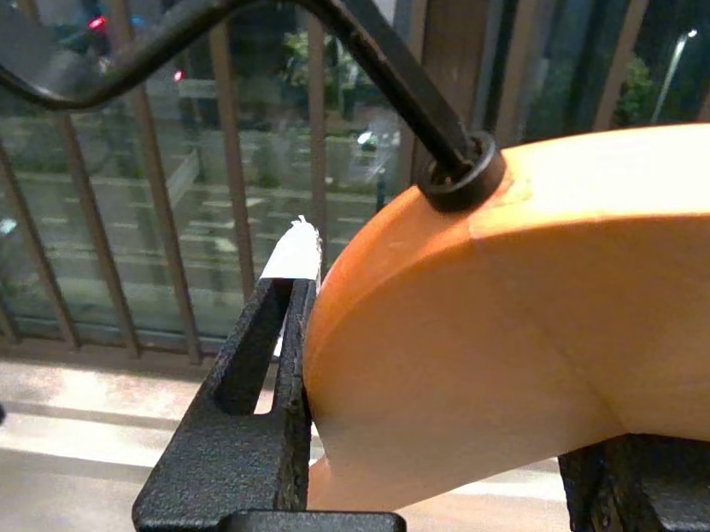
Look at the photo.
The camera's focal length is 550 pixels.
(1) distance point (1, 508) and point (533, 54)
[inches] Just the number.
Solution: 55.1
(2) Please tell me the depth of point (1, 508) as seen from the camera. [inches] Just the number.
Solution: 48.8
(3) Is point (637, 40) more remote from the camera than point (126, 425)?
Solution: No.
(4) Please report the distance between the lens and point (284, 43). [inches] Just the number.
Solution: 29.1
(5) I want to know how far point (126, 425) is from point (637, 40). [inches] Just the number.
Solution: 43.8
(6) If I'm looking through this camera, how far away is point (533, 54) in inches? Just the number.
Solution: 27.1
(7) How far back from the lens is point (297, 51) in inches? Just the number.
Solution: 29.3
